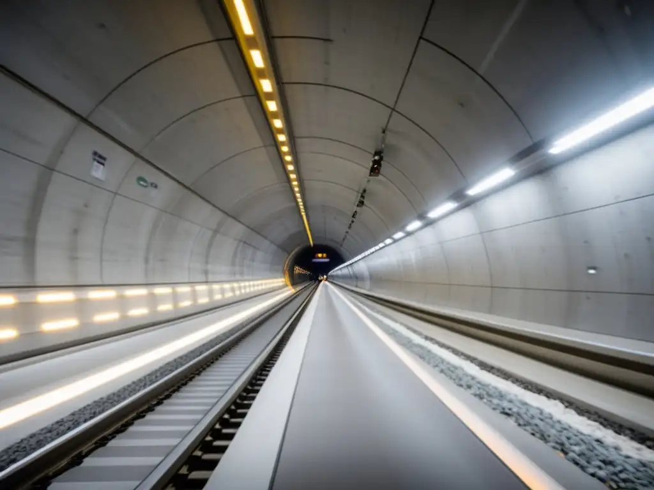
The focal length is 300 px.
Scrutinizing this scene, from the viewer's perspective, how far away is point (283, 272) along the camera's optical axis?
38.5 meters

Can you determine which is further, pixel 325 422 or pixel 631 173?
pixel 631 173

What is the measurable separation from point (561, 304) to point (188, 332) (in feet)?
30.7

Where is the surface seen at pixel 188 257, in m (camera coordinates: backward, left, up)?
(-11.44, 5.26, -0.47)

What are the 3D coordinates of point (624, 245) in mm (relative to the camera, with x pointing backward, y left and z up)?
(-4441, -4379, -5)

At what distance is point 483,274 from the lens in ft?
28.1

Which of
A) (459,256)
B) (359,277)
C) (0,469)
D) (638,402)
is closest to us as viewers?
(0,469)

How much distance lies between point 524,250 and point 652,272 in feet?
7.86

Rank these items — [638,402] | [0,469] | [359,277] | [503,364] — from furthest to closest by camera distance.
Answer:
1. [359,277]
2. [503,364]
3. [638,402]
4. [0,469]

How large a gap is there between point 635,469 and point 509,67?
443cm

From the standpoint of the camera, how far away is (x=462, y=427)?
317 centimetres

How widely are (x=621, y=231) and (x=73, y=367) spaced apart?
9118 millimetres

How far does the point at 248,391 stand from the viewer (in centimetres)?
484

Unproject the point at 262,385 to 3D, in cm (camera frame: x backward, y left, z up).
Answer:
(-502, 107, -233)

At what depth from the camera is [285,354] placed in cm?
687

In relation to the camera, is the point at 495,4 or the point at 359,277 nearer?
the point at 495,4

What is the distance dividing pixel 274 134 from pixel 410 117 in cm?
317

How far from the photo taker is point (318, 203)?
15.8m

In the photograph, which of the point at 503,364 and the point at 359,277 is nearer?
the point at 503,364

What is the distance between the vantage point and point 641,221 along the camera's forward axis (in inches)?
164

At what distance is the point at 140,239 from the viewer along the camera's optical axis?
8172 mm

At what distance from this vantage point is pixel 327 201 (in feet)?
49.5

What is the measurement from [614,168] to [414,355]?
450 cm
